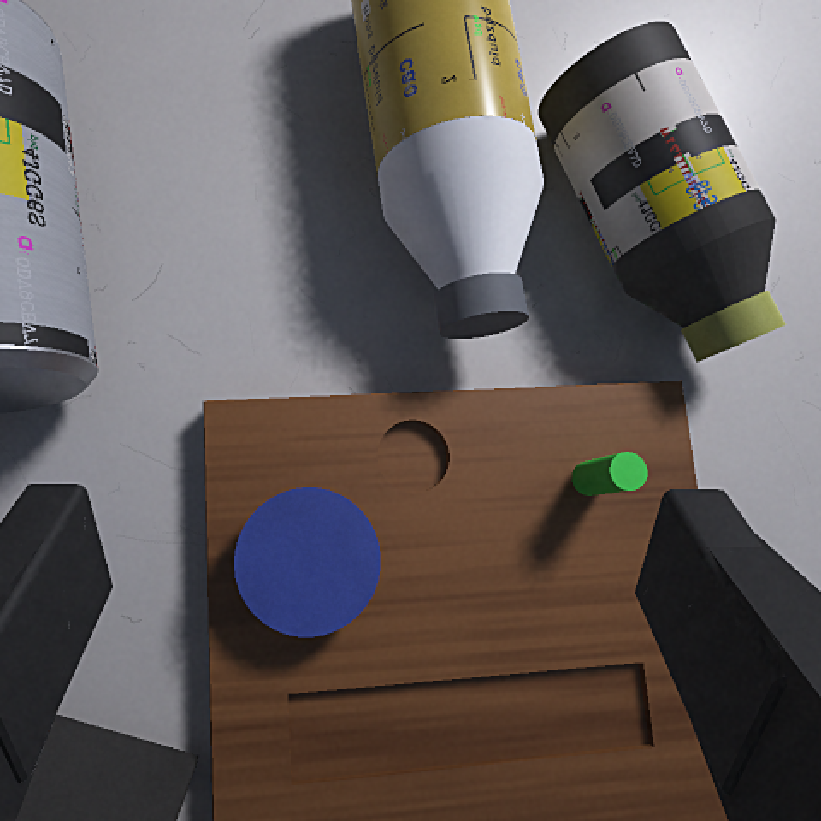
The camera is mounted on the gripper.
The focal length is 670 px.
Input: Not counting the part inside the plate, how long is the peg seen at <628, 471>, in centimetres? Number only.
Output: 2.9
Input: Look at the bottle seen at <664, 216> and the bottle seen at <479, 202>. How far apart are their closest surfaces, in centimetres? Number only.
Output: 1.0
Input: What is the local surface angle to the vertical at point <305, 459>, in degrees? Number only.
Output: 90
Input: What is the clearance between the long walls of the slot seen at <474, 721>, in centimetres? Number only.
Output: 2.7
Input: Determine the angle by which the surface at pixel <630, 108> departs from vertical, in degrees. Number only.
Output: 57
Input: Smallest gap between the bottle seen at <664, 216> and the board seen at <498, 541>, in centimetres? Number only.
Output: 0.8
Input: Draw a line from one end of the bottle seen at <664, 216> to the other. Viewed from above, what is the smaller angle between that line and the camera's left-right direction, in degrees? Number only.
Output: 66
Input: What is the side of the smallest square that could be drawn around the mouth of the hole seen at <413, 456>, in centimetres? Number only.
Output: 2.5
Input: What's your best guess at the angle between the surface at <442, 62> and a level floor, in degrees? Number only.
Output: 16
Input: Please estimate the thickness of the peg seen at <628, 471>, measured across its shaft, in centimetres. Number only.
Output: 1.2
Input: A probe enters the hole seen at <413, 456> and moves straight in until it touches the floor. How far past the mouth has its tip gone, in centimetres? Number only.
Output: 0.4
